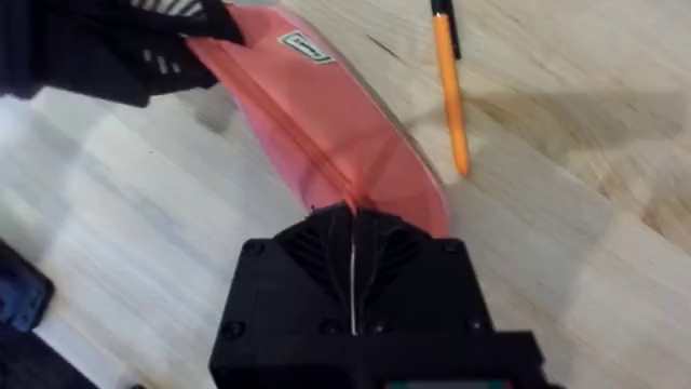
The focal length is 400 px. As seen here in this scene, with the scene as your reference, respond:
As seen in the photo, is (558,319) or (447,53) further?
(558,319)

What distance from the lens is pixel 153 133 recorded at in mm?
354

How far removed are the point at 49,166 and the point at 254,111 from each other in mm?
294

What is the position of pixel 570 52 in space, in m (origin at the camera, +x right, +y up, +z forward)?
(0.148, 0.092, 0.266)

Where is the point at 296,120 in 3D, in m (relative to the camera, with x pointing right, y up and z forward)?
(-0.031, 0.039, 0.224)

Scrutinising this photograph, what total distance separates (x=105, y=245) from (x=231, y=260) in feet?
0.453

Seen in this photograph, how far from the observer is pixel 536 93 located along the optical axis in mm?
275

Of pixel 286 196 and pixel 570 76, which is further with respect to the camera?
pixel 286 196

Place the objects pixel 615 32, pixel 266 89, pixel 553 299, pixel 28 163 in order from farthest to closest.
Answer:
pixel 28 163
pixel 553 299
pixel 615 32
pixel 266 89

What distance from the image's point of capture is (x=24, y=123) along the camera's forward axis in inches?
15.23

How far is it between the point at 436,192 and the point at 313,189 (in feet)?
0.265

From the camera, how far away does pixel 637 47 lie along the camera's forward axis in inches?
10.10

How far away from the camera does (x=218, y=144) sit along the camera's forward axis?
0.341 m

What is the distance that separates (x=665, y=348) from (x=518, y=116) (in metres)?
0.197

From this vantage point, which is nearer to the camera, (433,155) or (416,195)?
(416,195)

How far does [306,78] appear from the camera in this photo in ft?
0.803

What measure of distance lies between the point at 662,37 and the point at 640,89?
33mm

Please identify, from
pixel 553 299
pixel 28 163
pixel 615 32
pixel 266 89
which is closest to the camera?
pixel 266 89

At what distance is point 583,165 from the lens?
10.85 inches

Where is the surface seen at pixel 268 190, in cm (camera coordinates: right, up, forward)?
(-7.0, -0.2, 33.7)

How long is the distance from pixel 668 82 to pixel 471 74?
0.124 meters

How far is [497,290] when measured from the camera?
0.999ft

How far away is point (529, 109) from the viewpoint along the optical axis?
0.912ft
